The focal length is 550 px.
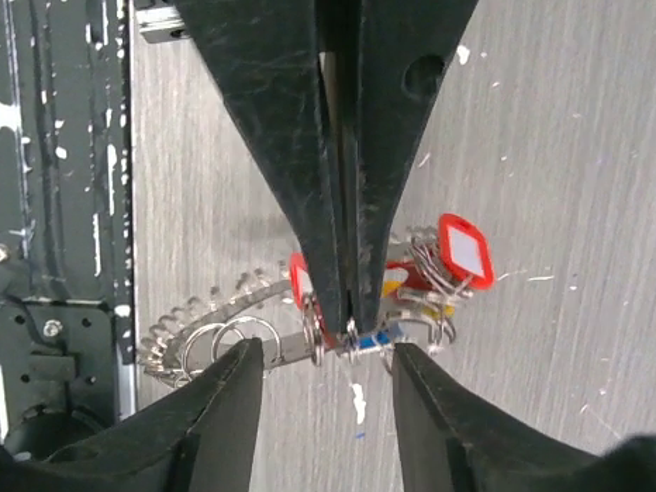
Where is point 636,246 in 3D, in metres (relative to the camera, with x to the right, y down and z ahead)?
(0.209, 0.001, 0.369)

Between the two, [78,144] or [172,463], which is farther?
[78,144]

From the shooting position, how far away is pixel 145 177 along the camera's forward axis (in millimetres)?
336

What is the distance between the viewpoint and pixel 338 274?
137 millimetres

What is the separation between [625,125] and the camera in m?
0.351

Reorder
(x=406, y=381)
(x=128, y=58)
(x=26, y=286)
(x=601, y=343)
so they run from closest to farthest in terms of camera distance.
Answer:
(x=406, y=381) → (x=128, y=58) → (x=26, y=286) → (x=601, y=343)

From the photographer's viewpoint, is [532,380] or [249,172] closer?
[249,172]

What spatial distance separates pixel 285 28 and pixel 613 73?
32.2cm

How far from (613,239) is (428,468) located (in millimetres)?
332

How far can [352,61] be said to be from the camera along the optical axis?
0.098 metres

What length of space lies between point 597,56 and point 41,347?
390mm

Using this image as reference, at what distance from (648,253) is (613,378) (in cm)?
9.4

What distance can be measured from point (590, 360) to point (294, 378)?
21.1cm

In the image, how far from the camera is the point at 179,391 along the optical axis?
10.4 cm

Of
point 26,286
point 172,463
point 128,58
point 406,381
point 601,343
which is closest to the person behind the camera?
point 172,463

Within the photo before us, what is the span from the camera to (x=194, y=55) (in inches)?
12.72

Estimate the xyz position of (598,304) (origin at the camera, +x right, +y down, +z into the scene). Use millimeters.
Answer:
(188, 40, 377)

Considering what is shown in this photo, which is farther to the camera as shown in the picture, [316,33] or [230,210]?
[230,210]

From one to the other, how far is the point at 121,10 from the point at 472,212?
23.7cm

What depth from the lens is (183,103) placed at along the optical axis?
1.077ft

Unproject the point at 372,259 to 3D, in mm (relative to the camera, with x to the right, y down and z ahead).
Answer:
(11, 3, 134)

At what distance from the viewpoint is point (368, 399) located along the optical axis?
0.380 meters

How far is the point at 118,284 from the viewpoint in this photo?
0.349 meters
